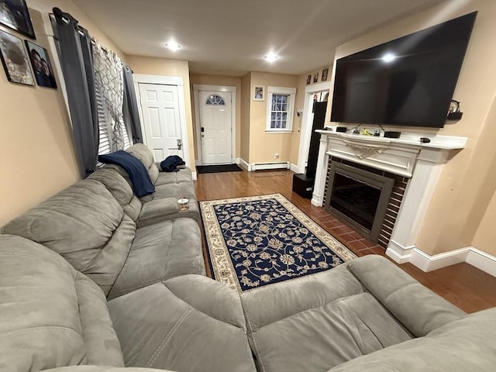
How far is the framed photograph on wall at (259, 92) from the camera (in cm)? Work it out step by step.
Opposite edges: (259, 86), (259, 100)
Actual span ≈ 33.7 cm
Span in the image = 100 - 86 = 14 px
Focal length ≈ 200 px
Distance = focal length · actual span / span in the image = 200 · 33.7 / 14 = 481.4 cm
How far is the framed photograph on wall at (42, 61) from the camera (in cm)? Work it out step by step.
Opposite edges: (24, 40), (56, 88)
Actual span ≈ 40.4 cm
Span in the image = √((56 - 24)² + (88 - 40)²) = 58 px
Distance = focal length · actual span / span in the image = 200 · 40.4 / 58 = 139.3 cm
